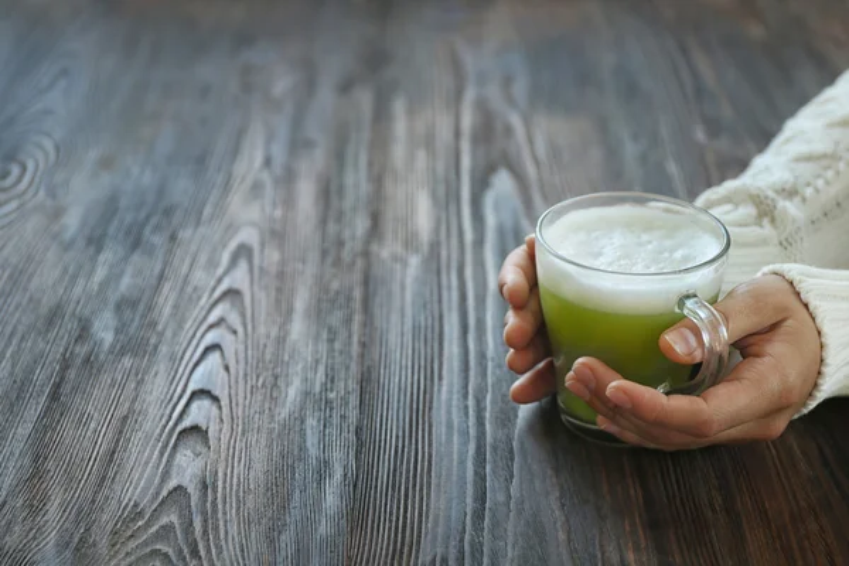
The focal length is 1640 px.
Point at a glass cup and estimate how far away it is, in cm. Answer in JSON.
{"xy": [630, 309], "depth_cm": 69.8}
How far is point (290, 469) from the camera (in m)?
0.723
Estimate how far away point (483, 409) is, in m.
0.766
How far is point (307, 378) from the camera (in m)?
0.792
